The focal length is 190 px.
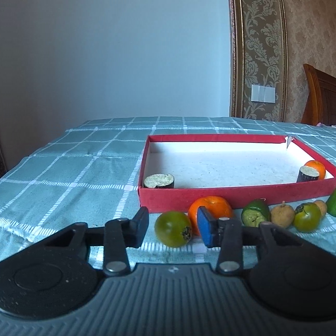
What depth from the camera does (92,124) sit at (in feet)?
2.081

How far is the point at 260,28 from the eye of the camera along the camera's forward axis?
2.395 feet

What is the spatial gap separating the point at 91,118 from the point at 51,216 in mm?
737

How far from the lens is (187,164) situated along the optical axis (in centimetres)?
32.1

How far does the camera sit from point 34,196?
9.27 inches

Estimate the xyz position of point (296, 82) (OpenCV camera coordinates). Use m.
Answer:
(0.833, -0.556, 0.961)

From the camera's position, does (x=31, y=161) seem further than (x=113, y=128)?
No

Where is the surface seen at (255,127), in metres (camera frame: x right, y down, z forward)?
(0.287, -0.134, 0.580)

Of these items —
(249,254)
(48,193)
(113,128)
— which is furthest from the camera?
(113,128)

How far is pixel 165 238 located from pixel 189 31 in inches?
36.17

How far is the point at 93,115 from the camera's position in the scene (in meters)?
0.836

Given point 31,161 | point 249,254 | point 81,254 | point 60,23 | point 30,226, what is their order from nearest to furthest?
point 81,254 → point 249,254 → point 30,226 → point 31,161 → point 60,23

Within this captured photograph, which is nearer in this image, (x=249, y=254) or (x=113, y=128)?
(x=249, y=254)

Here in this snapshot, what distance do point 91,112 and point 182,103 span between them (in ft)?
1.432

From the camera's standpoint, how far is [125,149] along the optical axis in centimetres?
39.9

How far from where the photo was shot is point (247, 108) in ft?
2.947

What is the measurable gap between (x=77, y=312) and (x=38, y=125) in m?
1.000

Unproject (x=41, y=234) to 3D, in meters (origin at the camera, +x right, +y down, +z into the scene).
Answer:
(-0.139, 0.073, 0.170)

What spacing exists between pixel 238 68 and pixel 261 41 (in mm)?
245

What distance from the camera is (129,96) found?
0.835 metres

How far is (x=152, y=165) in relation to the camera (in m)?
0.320

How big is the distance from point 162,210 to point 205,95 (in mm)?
817

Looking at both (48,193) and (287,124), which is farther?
(287,124)
